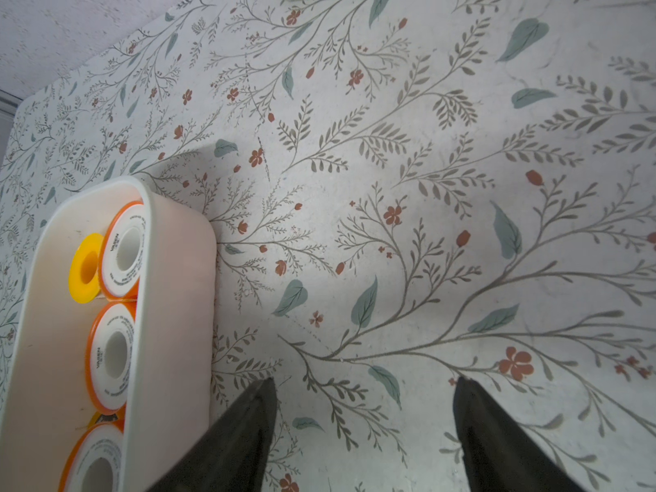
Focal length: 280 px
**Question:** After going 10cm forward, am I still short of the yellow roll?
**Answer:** Yes.

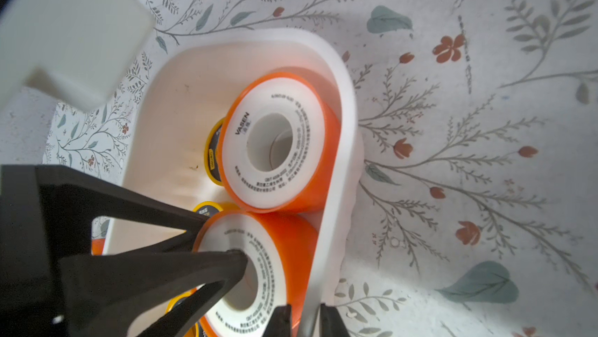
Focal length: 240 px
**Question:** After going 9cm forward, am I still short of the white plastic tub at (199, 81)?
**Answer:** Yes.

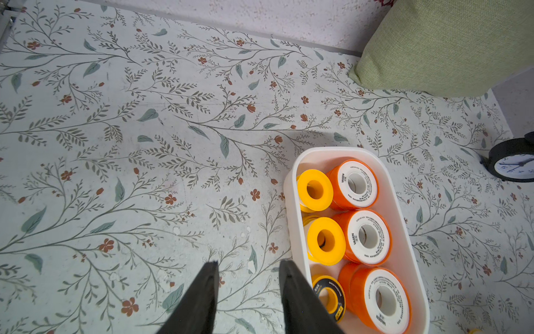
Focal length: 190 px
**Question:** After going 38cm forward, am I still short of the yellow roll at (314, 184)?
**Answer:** No.

